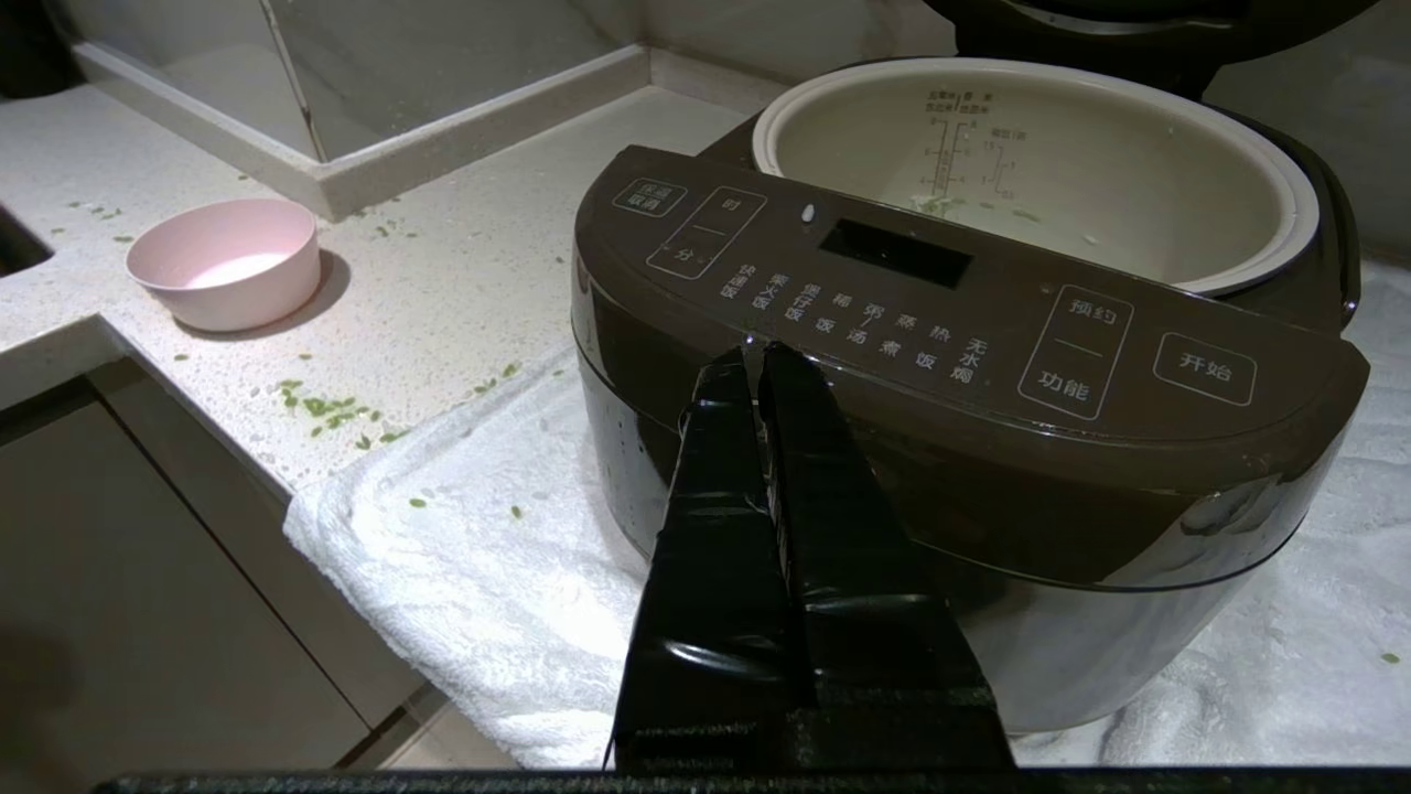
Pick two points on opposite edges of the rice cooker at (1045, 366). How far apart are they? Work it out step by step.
Real span ≈ 21.5 cm
Opposite edges: (581, 366), (1367, 366)
Span in pixels = 1367 − 581 = 786 px
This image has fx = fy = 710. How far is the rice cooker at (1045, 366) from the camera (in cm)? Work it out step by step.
Depth = focal length × real span ÷ span in pixels = 710 × 21.5 ÷ 786 = 19.4 cm
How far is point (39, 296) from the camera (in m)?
0.522
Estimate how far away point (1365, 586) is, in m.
0.348
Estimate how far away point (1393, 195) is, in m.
0.500
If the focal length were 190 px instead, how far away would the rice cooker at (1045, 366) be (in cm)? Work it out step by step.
Depth = focal length × real span ÷ span in pixels = 190 × 21.5 ÷ 786 = 5.2 cm
